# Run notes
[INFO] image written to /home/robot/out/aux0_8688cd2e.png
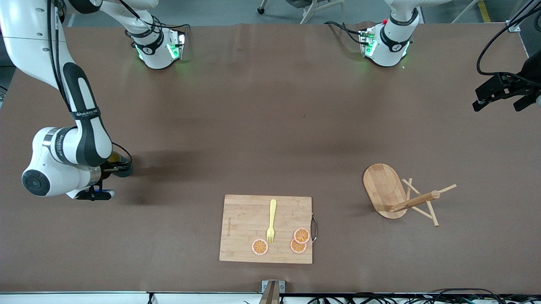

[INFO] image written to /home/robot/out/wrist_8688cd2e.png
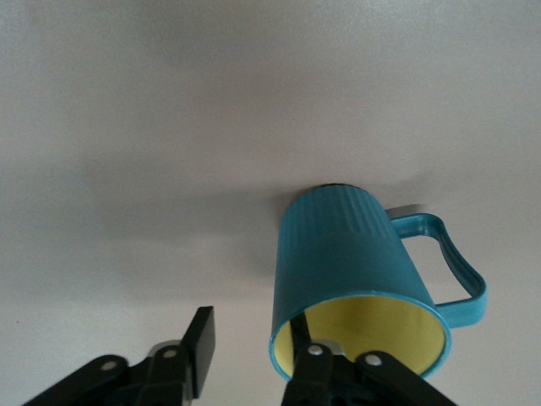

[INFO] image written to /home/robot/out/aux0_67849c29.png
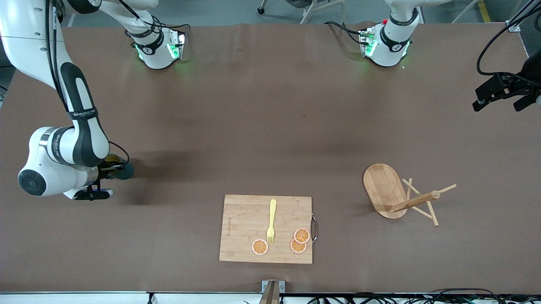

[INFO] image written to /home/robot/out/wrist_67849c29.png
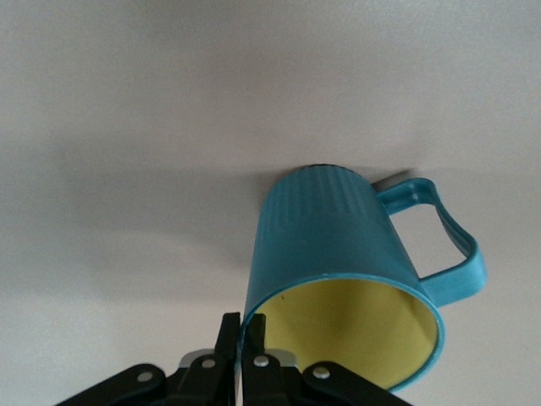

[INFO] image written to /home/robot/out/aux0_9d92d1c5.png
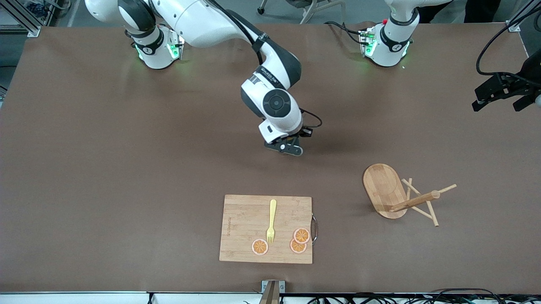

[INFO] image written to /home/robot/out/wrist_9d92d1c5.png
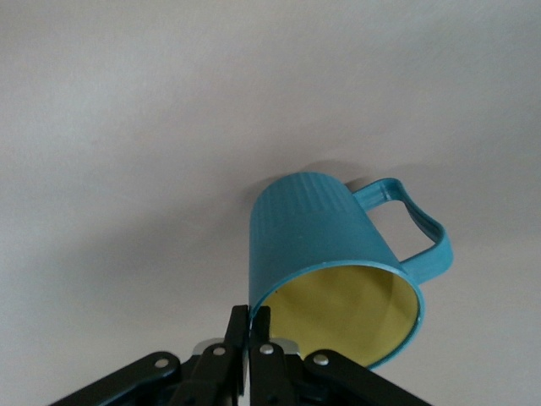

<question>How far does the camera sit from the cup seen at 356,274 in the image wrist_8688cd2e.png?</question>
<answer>about 5.3 inches</answer>
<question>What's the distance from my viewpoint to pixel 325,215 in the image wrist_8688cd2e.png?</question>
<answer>about 7.1 inches</answer>
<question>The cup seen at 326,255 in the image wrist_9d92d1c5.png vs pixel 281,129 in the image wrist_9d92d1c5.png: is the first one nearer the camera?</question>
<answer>yep</answer>
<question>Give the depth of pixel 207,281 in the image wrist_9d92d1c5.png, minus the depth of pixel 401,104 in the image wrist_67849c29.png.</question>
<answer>4.2 inches</answer>
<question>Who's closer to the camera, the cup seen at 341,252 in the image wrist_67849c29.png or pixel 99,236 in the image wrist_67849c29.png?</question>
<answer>the cup seen at 341,252 in the image wrist_67849c29.png</answer>
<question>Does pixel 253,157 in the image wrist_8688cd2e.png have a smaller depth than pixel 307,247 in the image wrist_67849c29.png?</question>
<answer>nope</answer>
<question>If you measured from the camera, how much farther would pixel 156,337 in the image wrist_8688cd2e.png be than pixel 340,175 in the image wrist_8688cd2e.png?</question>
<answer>about 3.6 inches</answer>
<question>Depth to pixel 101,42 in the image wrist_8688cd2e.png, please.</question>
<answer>about 6.6 inches</answer>
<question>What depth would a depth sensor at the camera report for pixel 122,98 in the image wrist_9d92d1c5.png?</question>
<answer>about 9.5 inches</answer>
